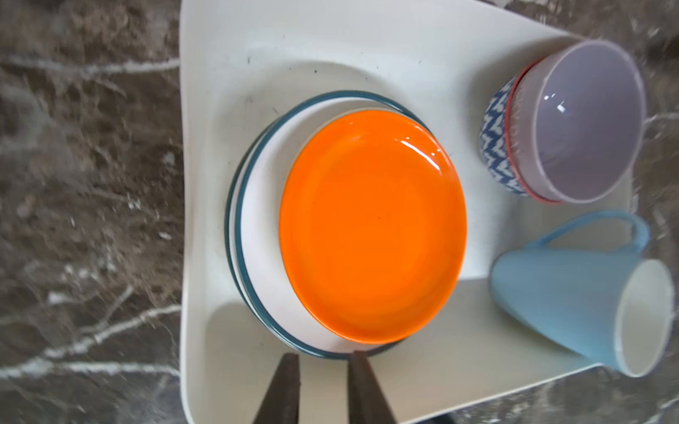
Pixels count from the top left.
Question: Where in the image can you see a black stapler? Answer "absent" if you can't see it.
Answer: absent

Question: Distance of the spot at column 587, row 94 from the lens? Reply in plain English.
Answer: Approximately 25.3 centimetres.

Question: Let me know whether the green-rimmed white plate at column 260, row 219 is farther from the camera than 40 centimetres. True or false? Answer "absent" if you can't see it.
Answer: false

Question: From where this photo was taken, how far away is the spot at column 515, row 21? Reply in plain English.
Answer: Roughly 20.5 centimetres from the viewpoint.

